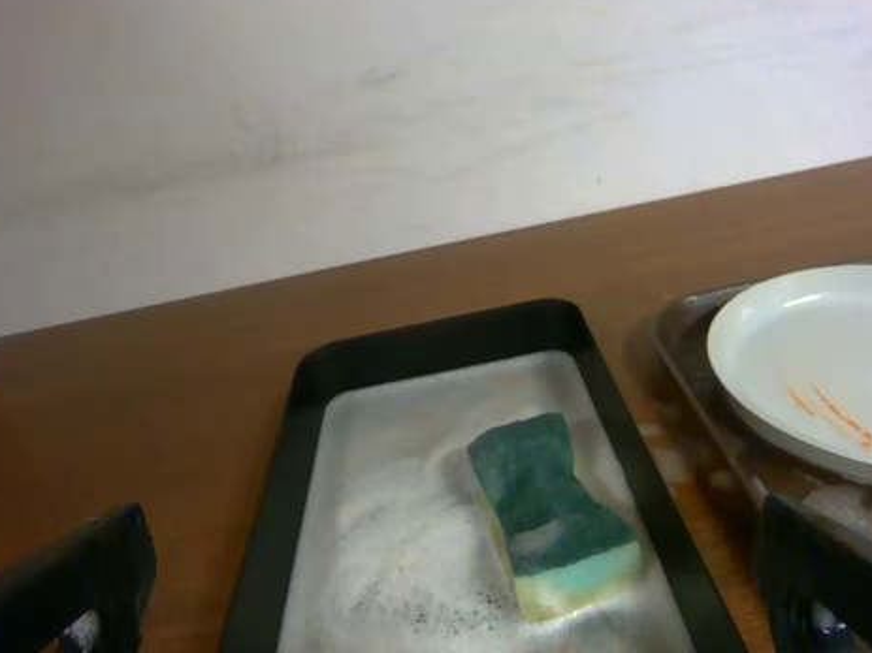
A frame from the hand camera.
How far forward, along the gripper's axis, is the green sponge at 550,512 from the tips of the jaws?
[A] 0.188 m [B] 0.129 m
B
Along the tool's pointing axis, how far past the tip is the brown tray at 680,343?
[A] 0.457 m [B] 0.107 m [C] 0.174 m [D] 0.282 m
D
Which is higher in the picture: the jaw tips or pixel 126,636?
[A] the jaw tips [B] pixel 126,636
A
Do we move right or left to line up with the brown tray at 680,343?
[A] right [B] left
A
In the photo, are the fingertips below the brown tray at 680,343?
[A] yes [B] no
A
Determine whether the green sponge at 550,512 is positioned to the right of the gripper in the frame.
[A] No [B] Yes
B
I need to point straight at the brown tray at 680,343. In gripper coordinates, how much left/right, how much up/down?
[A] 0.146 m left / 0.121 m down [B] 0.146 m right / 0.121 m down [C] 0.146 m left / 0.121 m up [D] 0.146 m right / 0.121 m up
B
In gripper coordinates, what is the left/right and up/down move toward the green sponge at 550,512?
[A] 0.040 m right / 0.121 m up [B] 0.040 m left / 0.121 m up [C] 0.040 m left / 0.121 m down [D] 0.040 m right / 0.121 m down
D
